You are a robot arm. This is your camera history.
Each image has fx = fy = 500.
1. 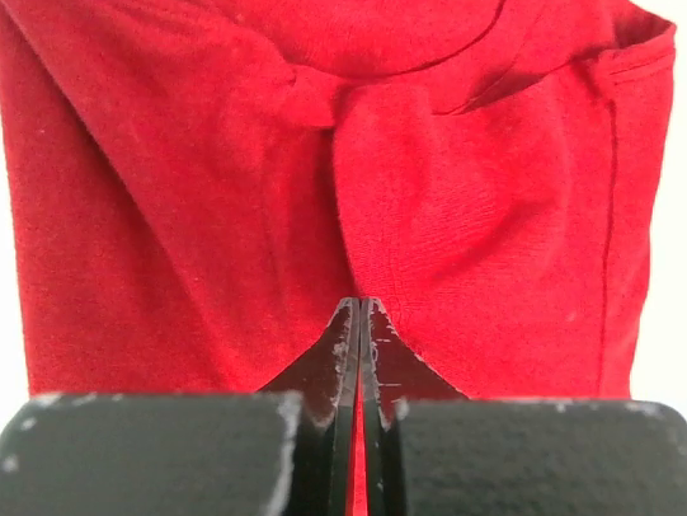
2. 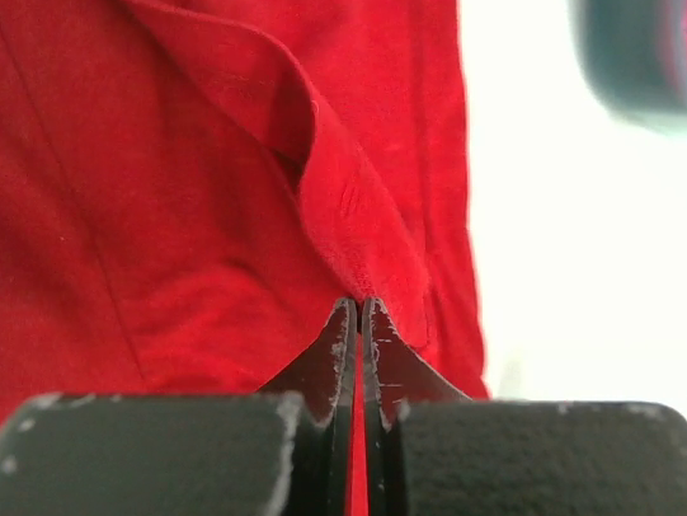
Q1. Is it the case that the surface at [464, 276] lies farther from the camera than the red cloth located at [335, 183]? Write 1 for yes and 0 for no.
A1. 1

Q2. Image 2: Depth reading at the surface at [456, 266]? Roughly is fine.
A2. The distance from the camera to the surface at [456, 266] is 27 centimetres.

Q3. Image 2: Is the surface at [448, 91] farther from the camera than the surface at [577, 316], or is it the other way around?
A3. Seen from the camera, of the surface at [448, 91] and the surface at [577, 316] the further one is the surface at [577, 316].

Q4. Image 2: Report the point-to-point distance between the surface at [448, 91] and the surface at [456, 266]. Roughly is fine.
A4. A string stretched from the surface at [448, 91] to the surface at [456, 266] would measure 9 centimetres.

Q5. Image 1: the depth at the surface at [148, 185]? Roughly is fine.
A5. The surface at [148, 185] has a depth from the camera of 16 centimetres.

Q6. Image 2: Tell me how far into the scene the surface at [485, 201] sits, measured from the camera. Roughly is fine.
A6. Along the camera's viewing axis, the surface at [485, 201] is 30 centimetres out.

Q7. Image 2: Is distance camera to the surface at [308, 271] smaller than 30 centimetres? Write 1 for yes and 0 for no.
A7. 1

